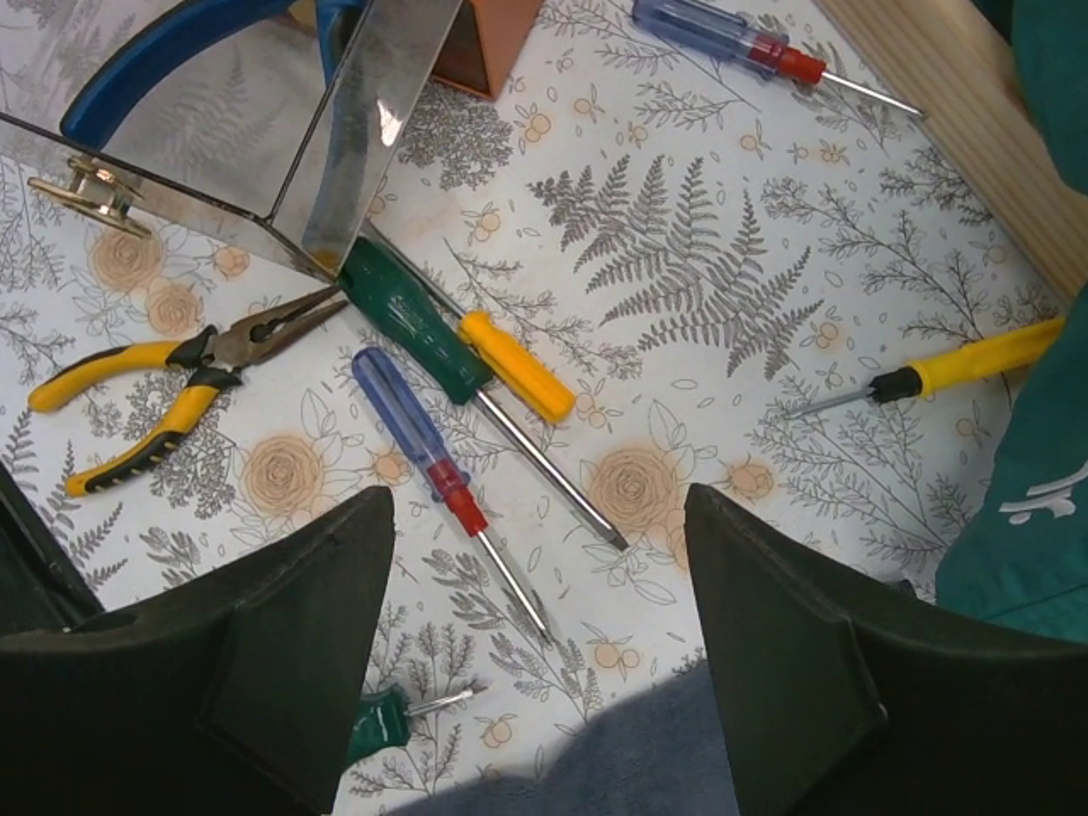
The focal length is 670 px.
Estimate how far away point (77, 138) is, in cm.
25.8
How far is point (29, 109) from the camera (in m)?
0.36
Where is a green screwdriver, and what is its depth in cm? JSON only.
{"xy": [383, 714], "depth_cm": 28.7}
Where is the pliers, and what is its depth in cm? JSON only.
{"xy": [216, 357], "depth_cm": 32.7}
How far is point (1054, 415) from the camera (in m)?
0.25
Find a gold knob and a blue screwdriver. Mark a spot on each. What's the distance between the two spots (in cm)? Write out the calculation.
Gold knob: pixel (96, 194), depth ~ 23.0 cm
Blue screwdriver: pixel (376, 373), depth ~ 31.8 cm
Difference across the image ~ 9.5 cm
Depth difference = 31.8 - 23.0 = 8.8 cm
Distance = sqrt(difference across the image**2 + depth difference**2) = sqrt(9.5**2 + 8.8**2) = 12.9 cm
